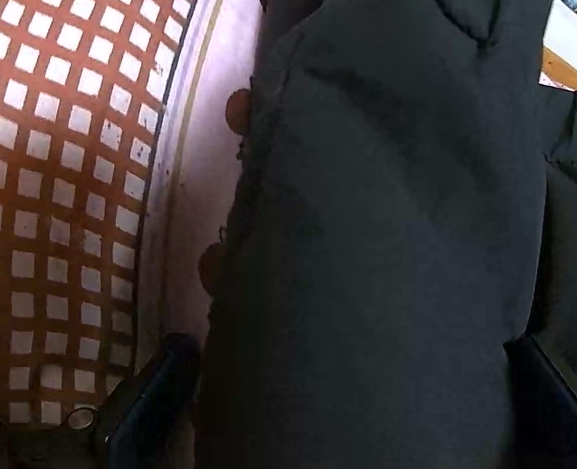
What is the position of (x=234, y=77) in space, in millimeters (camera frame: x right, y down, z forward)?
(-16, -41, 96)

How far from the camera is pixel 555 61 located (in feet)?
1.57

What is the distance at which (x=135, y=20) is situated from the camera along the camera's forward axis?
0.07 meters

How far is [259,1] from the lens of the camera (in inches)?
4.05

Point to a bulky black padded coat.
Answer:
[395,203]

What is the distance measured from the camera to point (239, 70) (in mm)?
97

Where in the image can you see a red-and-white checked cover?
(6, 122)

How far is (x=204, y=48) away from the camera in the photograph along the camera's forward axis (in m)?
0.09

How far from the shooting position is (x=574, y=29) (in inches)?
18.55

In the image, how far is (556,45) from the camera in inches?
19.88

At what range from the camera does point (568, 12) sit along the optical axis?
0.45 meters
